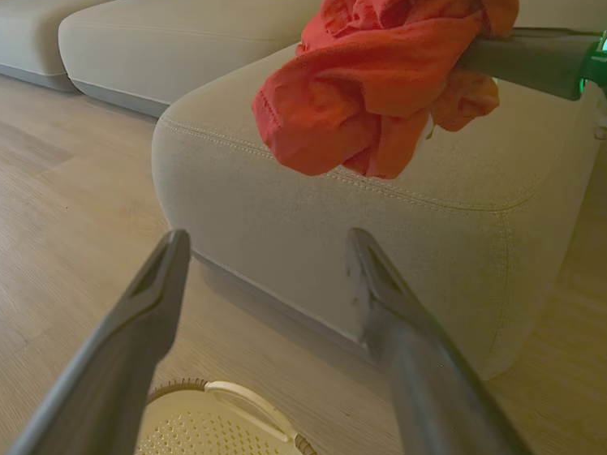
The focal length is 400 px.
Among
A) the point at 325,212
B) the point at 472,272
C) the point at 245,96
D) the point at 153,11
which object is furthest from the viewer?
the point at 153,11

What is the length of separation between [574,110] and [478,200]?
0.779 ft

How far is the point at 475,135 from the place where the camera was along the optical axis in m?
0.418

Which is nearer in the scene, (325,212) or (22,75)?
(325,212)

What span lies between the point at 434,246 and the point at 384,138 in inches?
7.78

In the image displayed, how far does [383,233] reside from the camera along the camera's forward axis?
0.406m

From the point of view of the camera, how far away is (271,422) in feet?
1.347

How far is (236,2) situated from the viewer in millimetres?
1130

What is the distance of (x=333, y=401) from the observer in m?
0.584

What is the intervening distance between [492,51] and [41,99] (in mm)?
1956

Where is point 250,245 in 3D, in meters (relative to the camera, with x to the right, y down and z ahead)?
(-0.075, 0.024, 0.554)

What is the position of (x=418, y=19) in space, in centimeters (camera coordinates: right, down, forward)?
(5.7, -10.4, 19.2)

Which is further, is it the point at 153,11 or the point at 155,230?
the point at 153,11

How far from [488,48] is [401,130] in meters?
0.057

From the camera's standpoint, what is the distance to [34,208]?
0.981 metres

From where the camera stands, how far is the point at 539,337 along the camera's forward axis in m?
0.659

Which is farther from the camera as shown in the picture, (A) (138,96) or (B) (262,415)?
(A) (138,96)

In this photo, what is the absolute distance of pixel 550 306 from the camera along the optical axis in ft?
2.303

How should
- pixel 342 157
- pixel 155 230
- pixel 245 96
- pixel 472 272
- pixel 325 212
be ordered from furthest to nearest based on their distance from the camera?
pixel 155 230 > pixel 245 96 > pixel 325 212 > pixel 472 272 > pixel 342 157

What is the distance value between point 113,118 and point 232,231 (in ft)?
3.623

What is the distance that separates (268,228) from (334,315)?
13.9 cm

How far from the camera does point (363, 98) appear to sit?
0.660 ft

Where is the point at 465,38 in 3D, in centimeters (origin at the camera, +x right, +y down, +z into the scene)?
(8.0, -9.3, 19.2)
